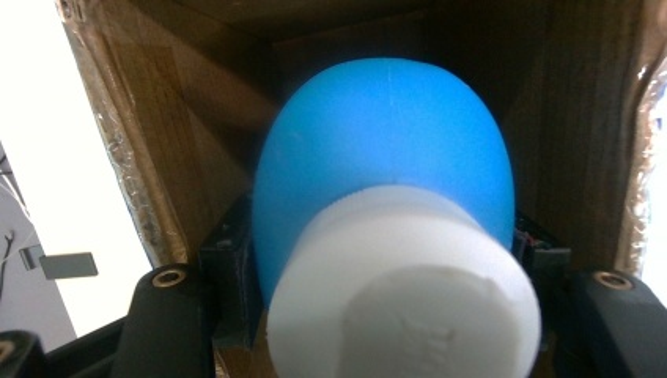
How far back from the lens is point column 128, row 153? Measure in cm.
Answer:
6.5 centimetres
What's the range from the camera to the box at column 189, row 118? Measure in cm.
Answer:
8.8 centimetres
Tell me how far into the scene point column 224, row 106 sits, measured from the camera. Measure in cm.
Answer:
11.2 centimetres
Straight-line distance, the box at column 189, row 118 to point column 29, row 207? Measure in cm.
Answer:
27.7 centimetres
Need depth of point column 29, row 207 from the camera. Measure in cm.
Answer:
27.0 centimetres
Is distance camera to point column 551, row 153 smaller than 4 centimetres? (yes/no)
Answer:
no
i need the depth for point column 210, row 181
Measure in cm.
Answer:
8.3 centimetres
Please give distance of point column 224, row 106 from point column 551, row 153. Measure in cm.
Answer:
9.7 centimetres
